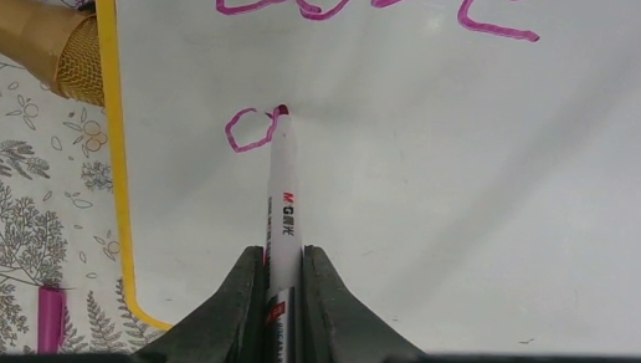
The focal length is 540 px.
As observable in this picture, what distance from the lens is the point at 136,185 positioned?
213mm

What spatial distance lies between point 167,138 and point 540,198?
0.471ft

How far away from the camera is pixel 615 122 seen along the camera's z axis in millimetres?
184

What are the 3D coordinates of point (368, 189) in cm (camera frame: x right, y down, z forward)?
(1.8, 0.3, 21.1)

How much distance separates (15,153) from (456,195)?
253mm

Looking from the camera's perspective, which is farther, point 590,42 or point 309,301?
point 590,42

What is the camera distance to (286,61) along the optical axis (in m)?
0.170

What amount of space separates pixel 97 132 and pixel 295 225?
0.219m

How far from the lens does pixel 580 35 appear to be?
16.2cm

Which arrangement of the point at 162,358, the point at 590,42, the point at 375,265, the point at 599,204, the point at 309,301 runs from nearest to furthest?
the point at 162,358 < the point at 309,301 < the point at 590,42 < the point at 599,204 < the point at 375,265

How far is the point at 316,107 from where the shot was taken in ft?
0.600

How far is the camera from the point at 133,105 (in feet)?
0.604

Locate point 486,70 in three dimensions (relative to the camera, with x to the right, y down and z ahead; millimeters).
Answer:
(51, -35, 171)

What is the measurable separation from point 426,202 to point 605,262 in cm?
8.9

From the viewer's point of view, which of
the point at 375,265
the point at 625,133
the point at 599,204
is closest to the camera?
the point at 625,133

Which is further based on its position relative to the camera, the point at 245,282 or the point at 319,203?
the point at 319,203

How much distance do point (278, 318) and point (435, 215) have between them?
123mm

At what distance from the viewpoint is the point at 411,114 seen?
184 millimetres

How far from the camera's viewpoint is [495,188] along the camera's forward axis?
20.8 centimetres

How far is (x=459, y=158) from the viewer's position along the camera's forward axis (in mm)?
198

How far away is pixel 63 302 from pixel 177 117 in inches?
7.29

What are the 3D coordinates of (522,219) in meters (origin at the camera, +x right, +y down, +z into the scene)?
(0.081, 0.015, 0.220)
